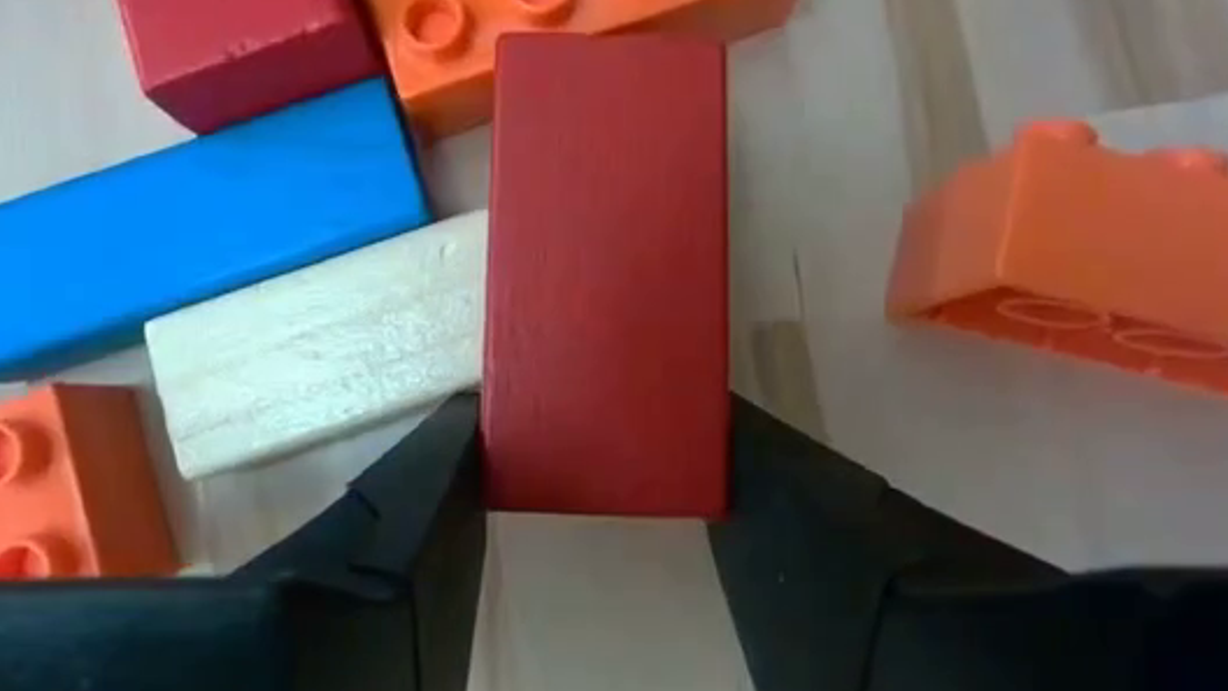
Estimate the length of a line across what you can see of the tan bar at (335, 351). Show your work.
Real size ≈ 2.4 cm
Opposite edges: (307, 268), (362, 429)
Size in the image = √((362 - 307)² + (429 - 268)²) = 170 px
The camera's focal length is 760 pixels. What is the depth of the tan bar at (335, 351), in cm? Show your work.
Distance from the camera = focal length · real size / size in the image = 760 · 2.4 / 170 = 10.7 cm
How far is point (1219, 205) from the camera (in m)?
0.084
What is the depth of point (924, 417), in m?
0.114
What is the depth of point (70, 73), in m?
0.127
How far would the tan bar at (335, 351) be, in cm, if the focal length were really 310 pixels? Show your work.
Distance from the camera = focal length · real size / size in the image = 310 · 2.4 / 170 = 4.4 cm
